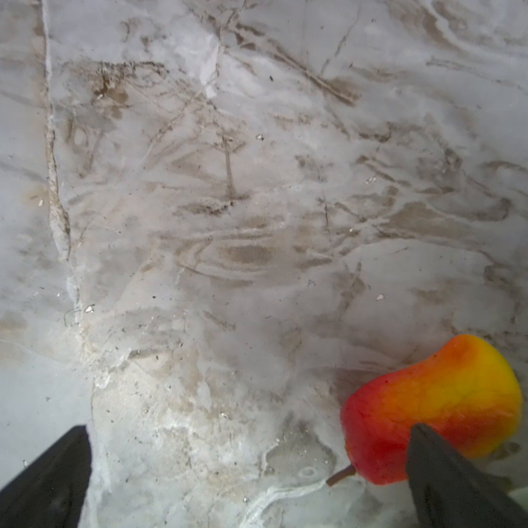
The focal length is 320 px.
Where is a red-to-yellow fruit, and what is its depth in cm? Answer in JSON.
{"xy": [457, 391], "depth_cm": 13.1}
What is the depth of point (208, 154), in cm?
17.7
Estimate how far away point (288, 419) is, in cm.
16.7
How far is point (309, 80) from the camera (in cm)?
17.9
